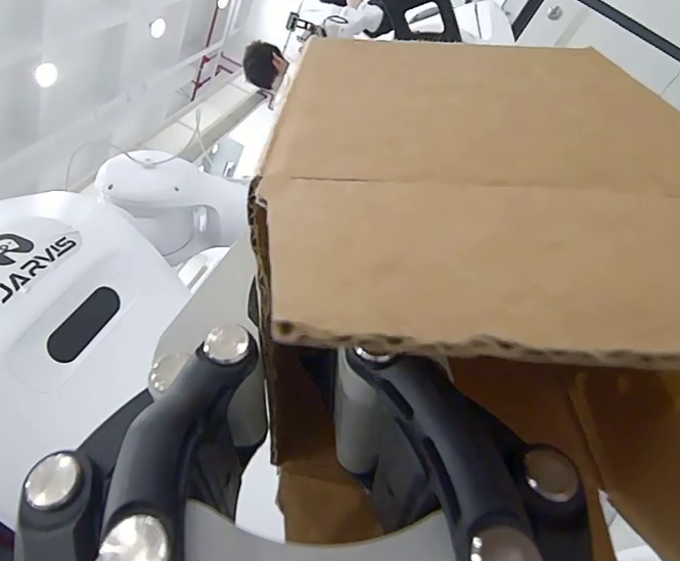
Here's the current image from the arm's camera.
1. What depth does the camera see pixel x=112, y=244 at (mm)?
397
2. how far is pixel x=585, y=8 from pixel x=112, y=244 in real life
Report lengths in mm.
858
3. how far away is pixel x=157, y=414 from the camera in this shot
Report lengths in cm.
7.8
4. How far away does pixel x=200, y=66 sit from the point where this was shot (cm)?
619.2
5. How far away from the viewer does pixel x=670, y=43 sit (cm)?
79.9
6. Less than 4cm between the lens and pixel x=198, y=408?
no
